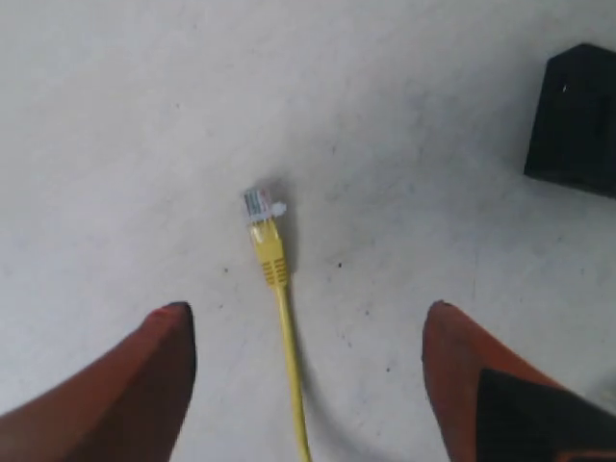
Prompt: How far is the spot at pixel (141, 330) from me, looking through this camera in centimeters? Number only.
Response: 9.8

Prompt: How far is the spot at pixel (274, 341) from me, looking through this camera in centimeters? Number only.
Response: 19.6

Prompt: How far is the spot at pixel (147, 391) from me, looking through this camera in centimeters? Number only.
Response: 8.8

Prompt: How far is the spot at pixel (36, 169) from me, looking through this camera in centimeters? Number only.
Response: 18.4

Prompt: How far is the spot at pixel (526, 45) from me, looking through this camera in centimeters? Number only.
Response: 21.4

